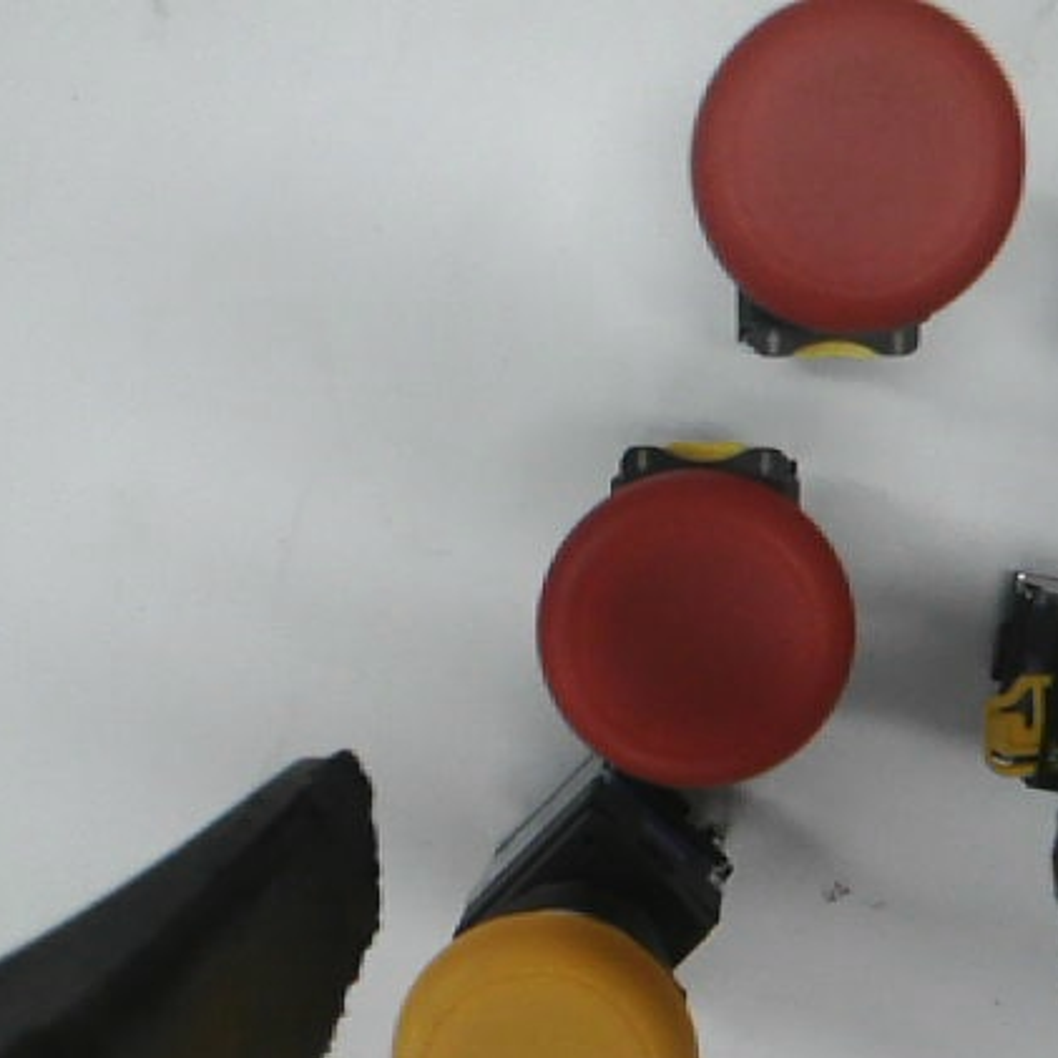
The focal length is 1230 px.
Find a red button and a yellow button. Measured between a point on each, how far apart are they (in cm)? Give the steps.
Red button: pixel (860, 144), depth ≈ 14.0 cm
Yellow button: pixel (544, 1036), depth ≈ 15.2 cm
Difference in the image plane ≈ 11.2 cm
Depth difference = 15.2 - 14.0 = 1.2 cm
Straight-line distance = √(difference in the image plane² + depth difference²) = √(11.2² + 1.2²) = 11.3 cm
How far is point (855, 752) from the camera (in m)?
0.225
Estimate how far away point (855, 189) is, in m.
0.141
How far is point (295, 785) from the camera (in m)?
0.109
